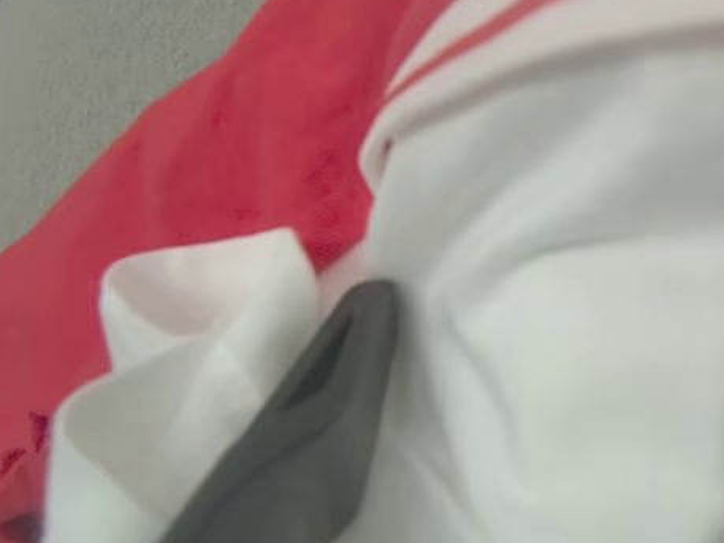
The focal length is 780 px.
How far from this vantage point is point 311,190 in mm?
130

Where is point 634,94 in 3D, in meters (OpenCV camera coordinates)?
(0.025, -0.017, 0.070)

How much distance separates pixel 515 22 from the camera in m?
0.08

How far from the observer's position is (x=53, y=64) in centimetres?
33.1

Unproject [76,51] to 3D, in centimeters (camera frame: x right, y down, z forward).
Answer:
(-10.0, -7.9, 30.4)

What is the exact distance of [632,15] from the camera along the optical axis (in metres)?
0.07

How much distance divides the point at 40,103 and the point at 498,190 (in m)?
0.28

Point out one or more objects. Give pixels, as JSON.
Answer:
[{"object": "white fabric", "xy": [607, 358]}]

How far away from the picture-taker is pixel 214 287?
134mm

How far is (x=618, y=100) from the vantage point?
71mm

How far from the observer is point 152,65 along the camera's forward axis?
0.761ft

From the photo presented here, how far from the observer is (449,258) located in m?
0.09

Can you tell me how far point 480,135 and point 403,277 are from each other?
0.02 meters
